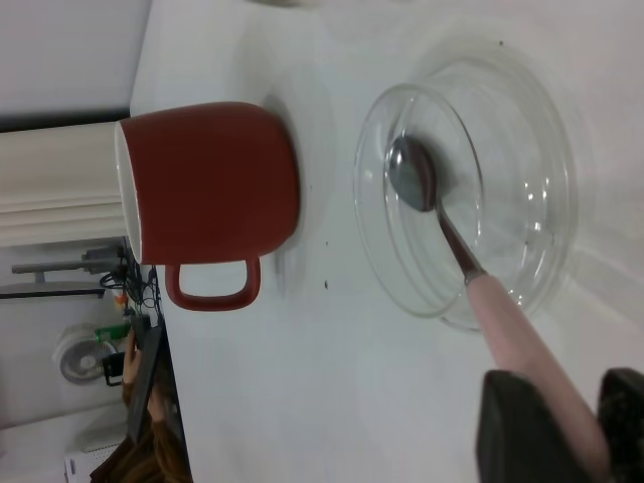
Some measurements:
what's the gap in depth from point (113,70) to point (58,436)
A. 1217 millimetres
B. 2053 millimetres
B
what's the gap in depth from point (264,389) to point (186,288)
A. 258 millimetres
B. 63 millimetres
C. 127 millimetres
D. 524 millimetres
A
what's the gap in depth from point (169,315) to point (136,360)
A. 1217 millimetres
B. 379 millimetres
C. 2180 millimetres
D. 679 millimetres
A
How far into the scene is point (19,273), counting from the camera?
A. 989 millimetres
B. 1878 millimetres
B
